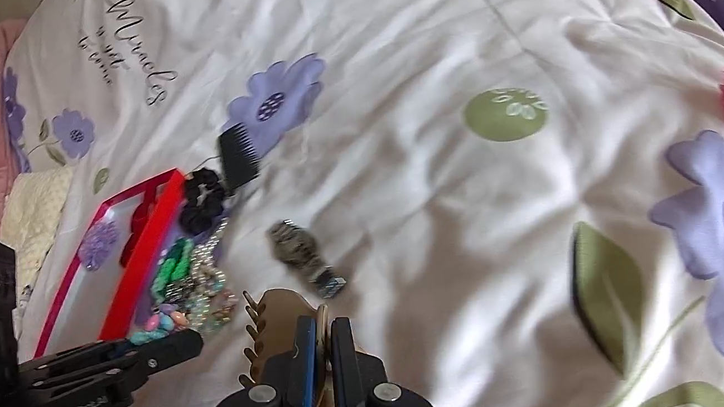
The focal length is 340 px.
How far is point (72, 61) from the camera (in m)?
0.491
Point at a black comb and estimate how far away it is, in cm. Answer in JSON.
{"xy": [240, 154], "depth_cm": 40.8}
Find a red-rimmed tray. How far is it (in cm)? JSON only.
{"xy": [144, 246], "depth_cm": 33.8}
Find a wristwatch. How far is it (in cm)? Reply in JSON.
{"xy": [306, 260], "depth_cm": 25.1}
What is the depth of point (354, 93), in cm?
33.6
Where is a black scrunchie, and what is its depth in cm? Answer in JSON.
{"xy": [203, 198], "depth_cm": 37.7}
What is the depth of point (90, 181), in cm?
59.1
